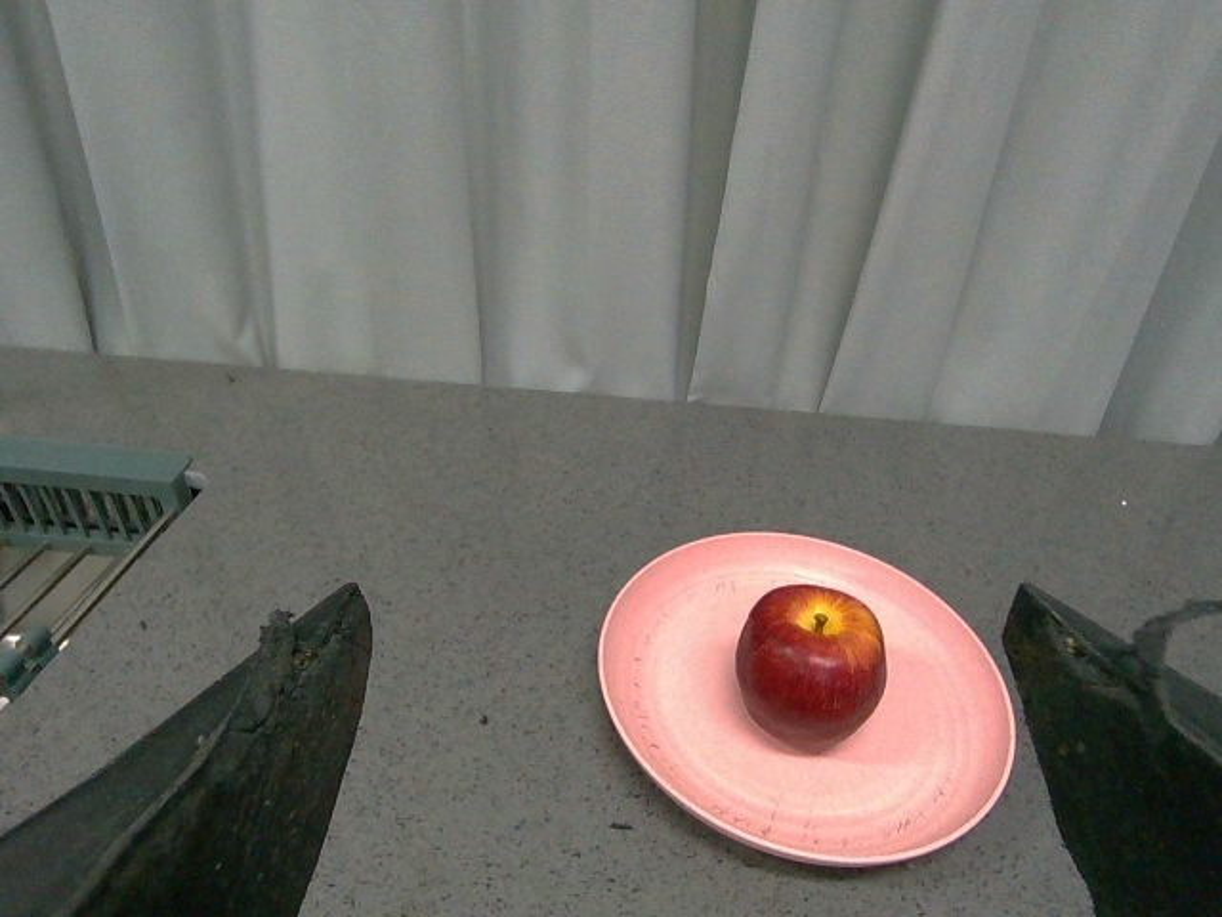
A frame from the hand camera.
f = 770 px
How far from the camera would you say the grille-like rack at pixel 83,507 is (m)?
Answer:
0.602 meters
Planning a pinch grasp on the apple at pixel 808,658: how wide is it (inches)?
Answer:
2.9 inches
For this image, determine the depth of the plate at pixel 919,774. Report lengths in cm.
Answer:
39.8 centimeters
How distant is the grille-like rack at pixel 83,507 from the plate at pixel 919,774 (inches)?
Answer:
24.8 inches
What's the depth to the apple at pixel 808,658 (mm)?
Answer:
373 millimeters
